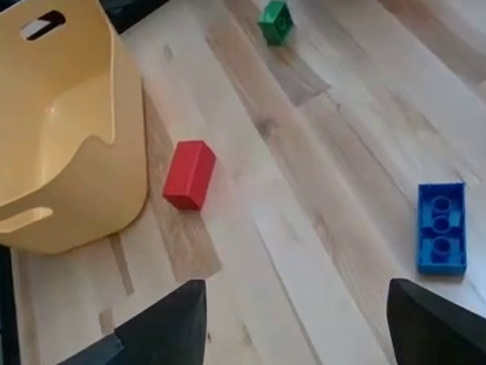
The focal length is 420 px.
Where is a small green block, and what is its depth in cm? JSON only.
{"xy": [277, 20], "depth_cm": 44.2}
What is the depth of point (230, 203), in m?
0.402
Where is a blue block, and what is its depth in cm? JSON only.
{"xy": [440, 227], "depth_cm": 30.7}
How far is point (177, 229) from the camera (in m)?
0.413
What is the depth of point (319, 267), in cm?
34.4
